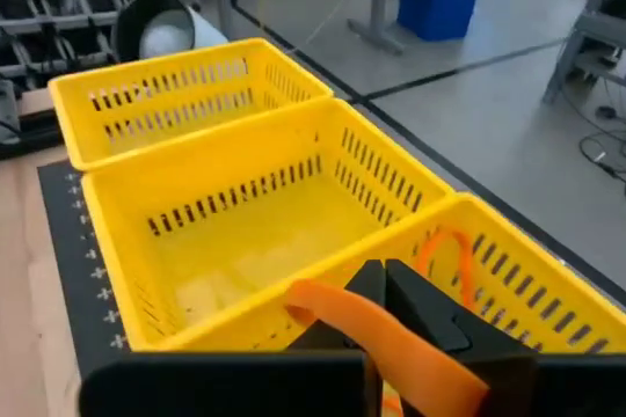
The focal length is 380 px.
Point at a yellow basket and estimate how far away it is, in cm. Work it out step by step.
Position in the image: (130, 104)
Edge pixels: (61, 127), (288, 58)
Apparent size = √((288 - 61)² + (127 - 58)²) = 237 px
Actual size ≈ 15.3 cm
Distance from the camera = focal length × actual size / apparent size = 380 × 15.3 / 237 = 24.5 cm
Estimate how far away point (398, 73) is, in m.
2.617
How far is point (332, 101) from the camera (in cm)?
24.1
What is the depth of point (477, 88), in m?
2.527
